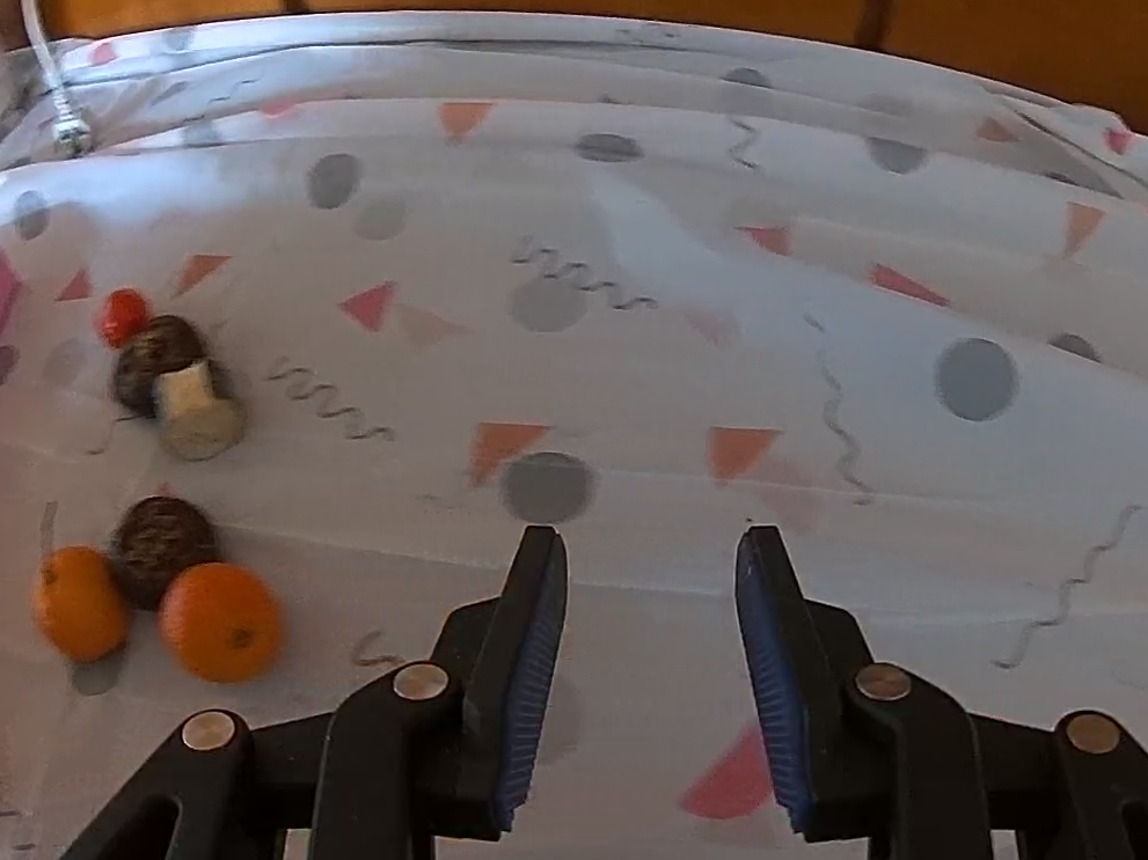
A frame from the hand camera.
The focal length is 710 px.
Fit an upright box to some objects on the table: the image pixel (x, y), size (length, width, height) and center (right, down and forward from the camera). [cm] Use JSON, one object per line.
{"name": "orange fruit", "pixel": [220, 622], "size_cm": [3.7, 3.5, 3.3], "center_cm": [-11.2, 6.6, 20.8]}

